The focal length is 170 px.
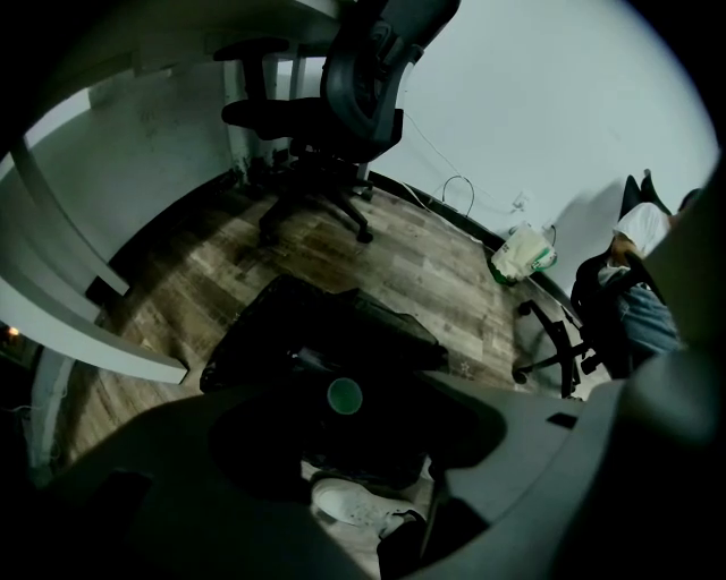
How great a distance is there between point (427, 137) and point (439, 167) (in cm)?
17.4

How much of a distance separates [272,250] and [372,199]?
2.111 ft

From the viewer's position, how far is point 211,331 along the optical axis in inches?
15.72

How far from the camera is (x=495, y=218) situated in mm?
853

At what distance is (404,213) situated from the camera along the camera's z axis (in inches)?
36.71

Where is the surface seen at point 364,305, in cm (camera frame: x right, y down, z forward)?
(0.1, 2.2, 22.1)

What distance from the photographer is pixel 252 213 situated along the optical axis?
26.50 inches

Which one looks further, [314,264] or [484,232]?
[484,232]

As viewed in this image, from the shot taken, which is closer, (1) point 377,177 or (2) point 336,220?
(2) point 336,220

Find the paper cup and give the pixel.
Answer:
(343, 394)

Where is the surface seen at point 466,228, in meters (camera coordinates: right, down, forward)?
(0.664, -0.390, 0.981)

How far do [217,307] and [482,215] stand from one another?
1.361 metres

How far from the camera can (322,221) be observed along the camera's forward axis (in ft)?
2.426

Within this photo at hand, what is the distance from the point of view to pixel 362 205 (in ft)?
2.878

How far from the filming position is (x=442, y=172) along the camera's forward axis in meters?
0.806

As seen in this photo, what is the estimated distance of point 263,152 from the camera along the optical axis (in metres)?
0.786

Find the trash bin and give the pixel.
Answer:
[295,329]

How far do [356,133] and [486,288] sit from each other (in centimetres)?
86.6
